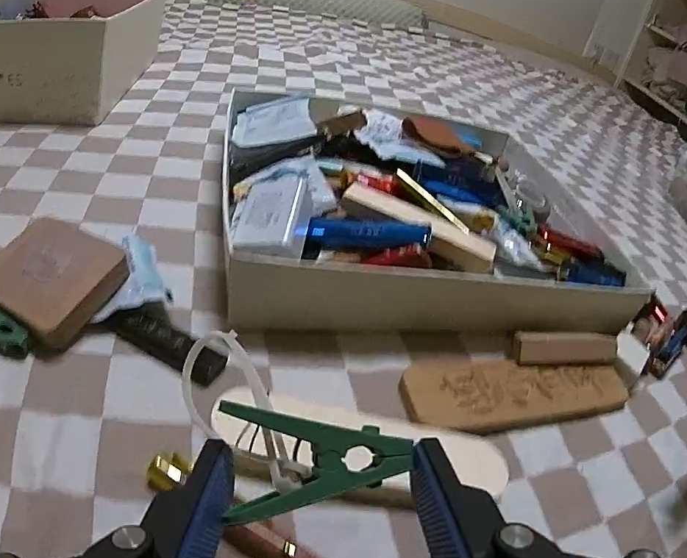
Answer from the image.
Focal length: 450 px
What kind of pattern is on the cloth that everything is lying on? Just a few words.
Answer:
A checked white and greyish-brown pattern
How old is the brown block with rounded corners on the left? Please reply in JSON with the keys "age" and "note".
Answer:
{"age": null, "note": "The photo can't show how old the block is."}
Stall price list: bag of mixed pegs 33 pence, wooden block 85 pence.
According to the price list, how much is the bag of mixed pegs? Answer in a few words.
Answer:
33 pence
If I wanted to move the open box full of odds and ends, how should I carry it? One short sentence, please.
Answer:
Keep it level and support it from underneath so nothing spills out.
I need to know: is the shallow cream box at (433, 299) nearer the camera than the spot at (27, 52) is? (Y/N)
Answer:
Y.
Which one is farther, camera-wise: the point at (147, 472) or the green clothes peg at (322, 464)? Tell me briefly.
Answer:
The point at (147, 472), I'd say.
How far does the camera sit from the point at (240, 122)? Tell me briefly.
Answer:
Maybe 0.378 meters.
